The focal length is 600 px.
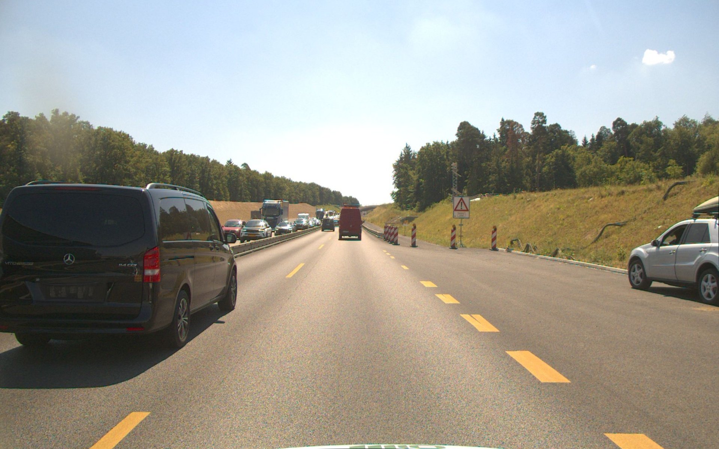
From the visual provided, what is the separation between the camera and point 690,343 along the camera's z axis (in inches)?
316

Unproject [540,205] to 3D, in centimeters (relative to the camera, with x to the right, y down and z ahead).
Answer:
(1285, -109, 4441)

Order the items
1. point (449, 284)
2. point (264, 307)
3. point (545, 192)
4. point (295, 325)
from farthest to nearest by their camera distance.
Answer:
point (545, 192)
point (449, 284)
point (264, 307)
point (295, 325)

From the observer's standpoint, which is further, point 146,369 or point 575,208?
point 575,208

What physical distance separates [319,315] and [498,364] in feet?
13.0

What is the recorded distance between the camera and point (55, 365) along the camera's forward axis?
6259mm

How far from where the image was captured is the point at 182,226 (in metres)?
7.21

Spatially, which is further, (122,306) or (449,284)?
(449,284)

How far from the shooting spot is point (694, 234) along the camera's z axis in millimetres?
13495

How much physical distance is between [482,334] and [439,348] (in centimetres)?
123

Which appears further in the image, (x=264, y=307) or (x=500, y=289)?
(x=500, y=289)

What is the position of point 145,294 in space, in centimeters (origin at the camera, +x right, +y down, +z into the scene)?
(-217, 69, 596)

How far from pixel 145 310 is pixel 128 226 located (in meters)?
0.84

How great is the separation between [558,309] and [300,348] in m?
5.58

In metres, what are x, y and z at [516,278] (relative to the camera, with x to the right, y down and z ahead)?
(4.42, 1.59, 17.63)

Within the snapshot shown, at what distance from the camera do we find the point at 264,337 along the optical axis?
26.4 ft

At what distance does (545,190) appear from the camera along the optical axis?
46609 millimetres

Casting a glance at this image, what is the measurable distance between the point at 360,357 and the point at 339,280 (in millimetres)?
9191

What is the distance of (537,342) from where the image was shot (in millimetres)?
7936

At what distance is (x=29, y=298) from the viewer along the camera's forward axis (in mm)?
5585

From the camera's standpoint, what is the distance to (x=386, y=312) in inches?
417

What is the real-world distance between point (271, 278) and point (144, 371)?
1029 cm

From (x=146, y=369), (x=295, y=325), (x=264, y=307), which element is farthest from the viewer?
(x=264, y=307)
